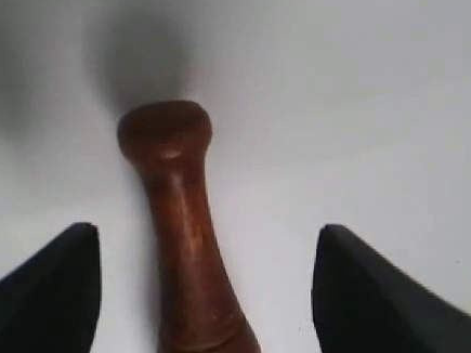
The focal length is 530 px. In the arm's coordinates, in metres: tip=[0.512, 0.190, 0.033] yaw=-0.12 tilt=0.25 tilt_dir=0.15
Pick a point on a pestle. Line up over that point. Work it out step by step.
Pestle: at (193, 282)
Spot straight below the gripper: (186, 244)
Offset right in the image ≈ 0.001 m
Offset up in the image ≈ -0.011 m
Image right, in the arm's axes = (cos(yaw), sin(yaw)) = (cos(-0.12), sin(-0.12)) = (0.993, -0.120)
Image up, in the arm's axes = (-sin(yaw), cos(yaw)) = (0.120, 0.993)
Move = offset right × image right + offset up × image up = 0.001 × (0.993, -0.120) + (-0.011) × (0.120, 0.993) = (0.000, -0.011) m
New position = tip + move = (0.512, 0.190) + (0.000, -0.011) = (0.512, 0.179) m
Length of the move = √(0.000² + (-0.011)²) = 0.011 m
Lined up to begin with (within 0.02 m)? 0.011 < 0.02, so yes
